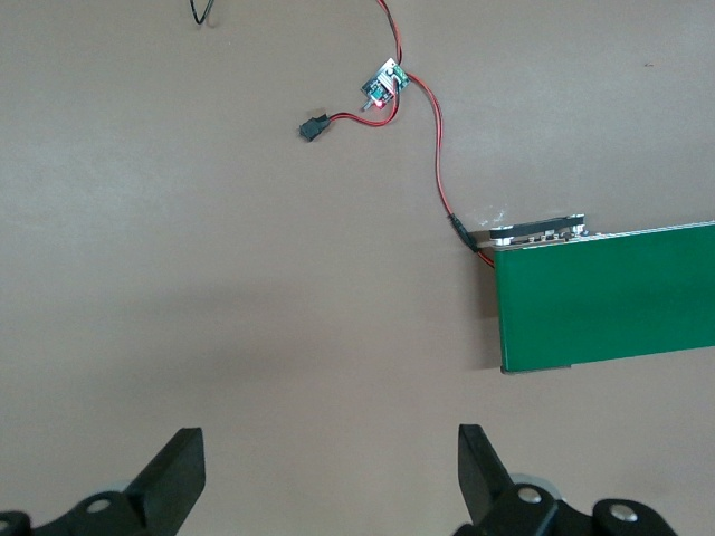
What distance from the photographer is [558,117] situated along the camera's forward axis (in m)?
0.537

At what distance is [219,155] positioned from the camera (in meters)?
0.545

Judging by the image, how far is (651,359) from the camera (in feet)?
1.947

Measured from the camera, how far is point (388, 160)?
547 millimetres

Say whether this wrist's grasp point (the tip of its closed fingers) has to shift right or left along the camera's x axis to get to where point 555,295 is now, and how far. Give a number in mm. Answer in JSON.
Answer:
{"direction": "right", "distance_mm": 238}

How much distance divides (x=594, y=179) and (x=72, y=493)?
0.846m

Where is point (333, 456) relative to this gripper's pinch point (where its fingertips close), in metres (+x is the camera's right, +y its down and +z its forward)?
(-0.029, 0.199, 0.451)

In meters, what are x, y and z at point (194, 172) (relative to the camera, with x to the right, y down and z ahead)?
(-0.211, -0.128, 0.548)

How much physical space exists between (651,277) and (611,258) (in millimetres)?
53

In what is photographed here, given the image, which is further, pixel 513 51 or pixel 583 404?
pixel 583 404

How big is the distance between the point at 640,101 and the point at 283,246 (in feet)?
1.591

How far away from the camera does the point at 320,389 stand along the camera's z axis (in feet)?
1.962

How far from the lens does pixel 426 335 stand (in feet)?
1.922

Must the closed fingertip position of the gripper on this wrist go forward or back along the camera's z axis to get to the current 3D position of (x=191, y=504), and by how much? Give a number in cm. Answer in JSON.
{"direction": "back", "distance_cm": 2.7}

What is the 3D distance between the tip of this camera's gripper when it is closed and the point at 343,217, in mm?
417

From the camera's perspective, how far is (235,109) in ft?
1.757

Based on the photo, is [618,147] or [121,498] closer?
[121,498]

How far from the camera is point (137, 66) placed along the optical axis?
1.727 ft

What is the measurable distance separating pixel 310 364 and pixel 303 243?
16.5cm

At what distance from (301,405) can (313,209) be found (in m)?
0.272

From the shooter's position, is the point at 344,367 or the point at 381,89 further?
the point at 344,367

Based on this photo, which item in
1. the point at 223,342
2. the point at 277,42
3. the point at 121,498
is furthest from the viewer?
the point at 223,342

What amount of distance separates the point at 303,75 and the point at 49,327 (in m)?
0.476

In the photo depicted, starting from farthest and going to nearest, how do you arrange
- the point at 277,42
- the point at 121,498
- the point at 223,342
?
the point at 223,342
the point at 277,42
the point at 121,498

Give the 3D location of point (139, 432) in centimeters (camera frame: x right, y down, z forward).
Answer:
(-31.4, 22.7, 60.8)

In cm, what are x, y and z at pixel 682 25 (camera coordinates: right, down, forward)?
(38.7, -29.9, 51.9)

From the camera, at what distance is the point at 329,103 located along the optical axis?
21.03 inches
